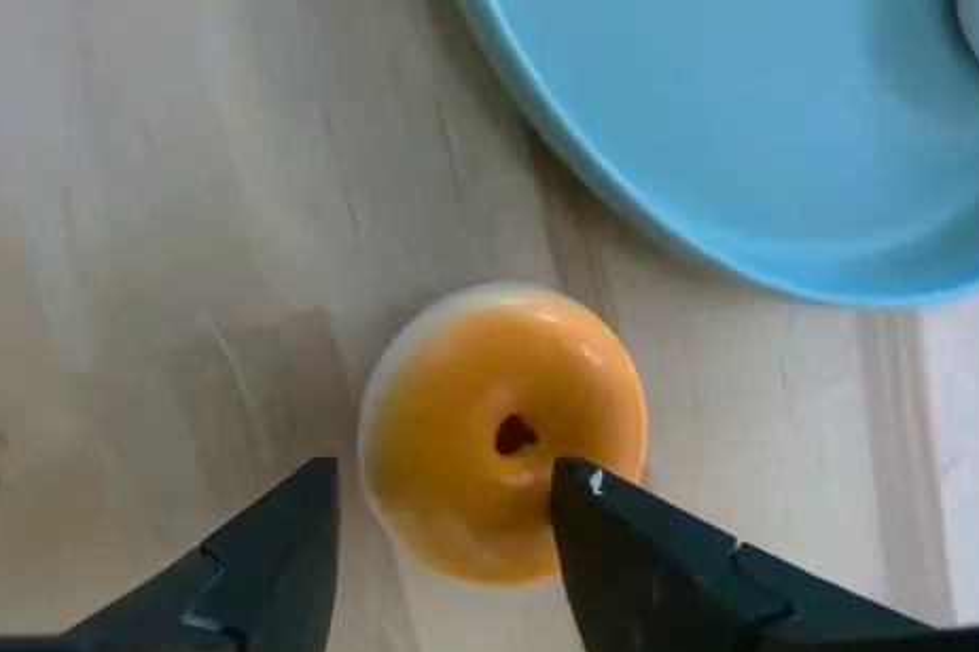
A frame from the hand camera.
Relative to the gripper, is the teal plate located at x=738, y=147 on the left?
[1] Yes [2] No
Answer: 2
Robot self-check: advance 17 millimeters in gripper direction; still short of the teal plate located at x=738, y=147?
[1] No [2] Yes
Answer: 2
